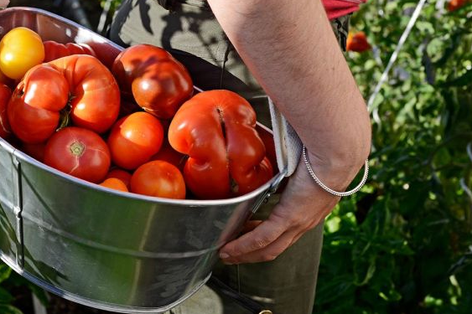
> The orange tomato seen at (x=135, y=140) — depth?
I'd estimate 103 cm.
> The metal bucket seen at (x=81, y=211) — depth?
I'd estimate 96 cm.
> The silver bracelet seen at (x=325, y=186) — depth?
I'd estimate 100 cm.
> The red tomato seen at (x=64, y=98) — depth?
I'd estimate 103 cm.
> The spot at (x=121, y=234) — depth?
I'd estimate 97 cm.
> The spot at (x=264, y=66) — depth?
I'd estimate 94 cm.
